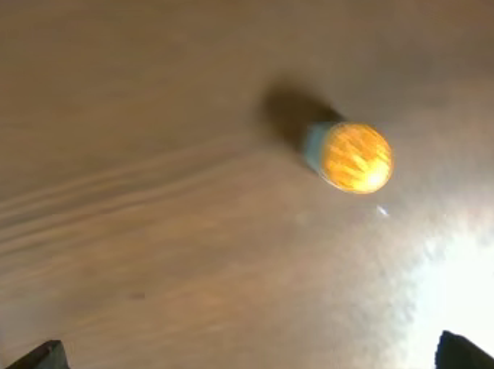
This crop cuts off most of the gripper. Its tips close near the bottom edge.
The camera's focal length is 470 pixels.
Distance of the small gold-lidded jar at (348, 151) from the gripper fingertips in inches? Roughly is fine.
8 inches

